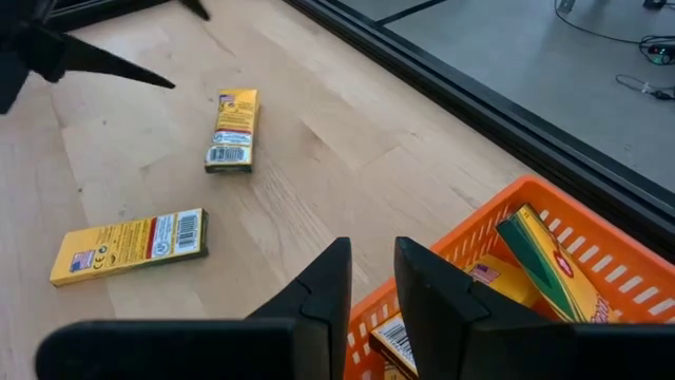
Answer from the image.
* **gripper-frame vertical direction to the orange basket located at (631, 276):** down
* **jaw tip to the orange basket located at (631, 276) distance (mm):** 146
